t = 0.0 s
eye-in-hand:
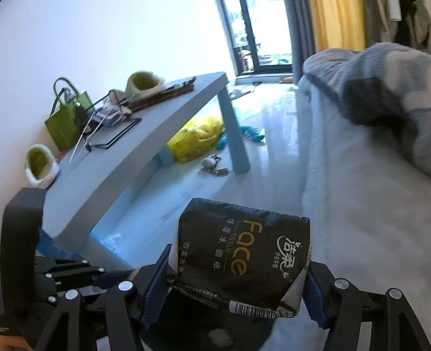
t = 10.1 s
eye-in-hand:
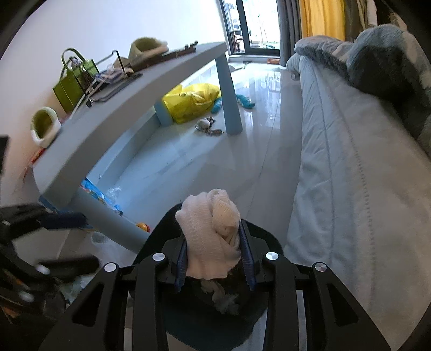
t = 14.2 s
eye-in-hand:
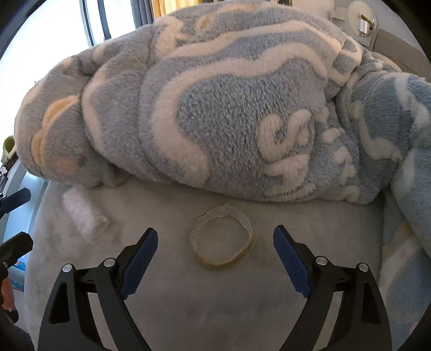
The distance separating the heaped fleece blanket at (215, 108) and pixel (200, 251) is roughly 10.5 centimeters.
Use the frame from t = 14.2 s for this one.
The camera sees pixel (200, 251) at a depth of 12.3 centimeters.
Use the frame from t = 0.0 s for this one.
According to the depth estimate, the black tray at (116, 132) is 46.0 centimeters from the camera.
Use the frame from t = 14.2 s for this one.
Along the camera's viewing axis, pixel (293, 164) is 10.9 centimeters out.
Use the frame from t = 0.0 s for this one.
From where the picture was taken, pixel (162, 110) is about 48.6 centimeters away.
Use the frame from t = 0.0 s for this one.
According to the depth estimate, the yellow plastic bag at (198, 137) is 106.7 centimeters from the camera.
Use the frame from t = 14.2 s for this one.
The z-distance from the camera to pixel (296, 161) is 10.8 centimeters.
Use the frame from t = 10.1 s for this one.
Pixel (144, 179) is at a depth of 74.8 centimeters.
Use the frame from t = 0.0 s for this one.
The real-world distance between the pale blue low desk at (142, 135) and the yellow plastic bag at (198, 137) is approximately 68.6 centimeters.
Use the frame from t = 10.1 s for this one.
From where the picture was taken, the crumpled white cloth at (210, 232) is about 9.3 centimeters away.
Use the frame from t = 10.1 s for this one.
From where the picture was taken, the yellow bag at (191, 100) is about 87.1 centimeters away.
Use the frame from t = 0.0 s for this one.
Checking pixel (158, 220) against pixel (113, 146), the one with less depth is pixel (113, 146).
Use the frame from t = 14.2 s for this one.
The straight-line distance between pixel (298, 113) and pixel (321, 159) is 4.6 centimeters.
